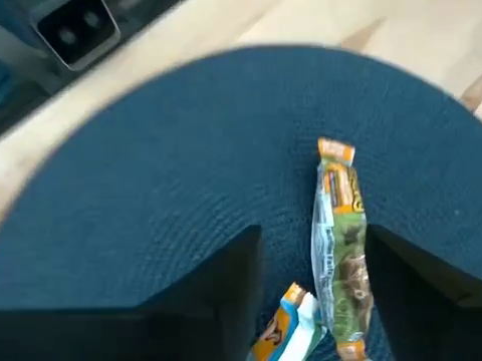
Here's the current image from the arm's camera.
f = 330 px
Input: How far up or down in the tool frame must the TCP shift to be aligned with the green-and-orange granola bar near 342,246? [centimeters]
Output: 4.7 cm down
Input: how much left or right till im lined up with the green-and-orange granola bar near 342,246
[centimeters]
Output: 2.6 cm right
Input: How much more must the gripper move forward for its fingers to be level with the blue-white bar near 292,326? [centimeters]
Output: 4.6 cm
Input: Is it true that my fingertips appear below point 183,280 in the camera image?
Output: no
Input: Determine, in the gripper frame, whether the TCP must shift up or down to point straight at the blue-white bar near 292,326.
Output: down
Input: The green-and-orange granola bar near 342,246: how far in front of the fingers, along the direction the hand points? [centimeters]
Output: 7.0 cm
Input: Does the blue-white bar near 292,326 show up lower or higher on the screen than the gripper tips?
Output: lower
